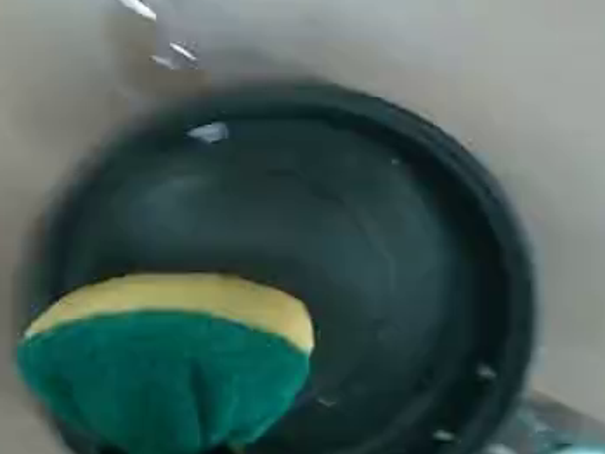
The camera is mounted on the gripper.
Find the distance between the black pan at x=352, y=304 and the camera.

24 centimeters

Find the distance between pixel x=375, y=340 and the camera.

25 centimeters

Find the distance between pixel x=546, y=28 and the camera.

22 centimeters

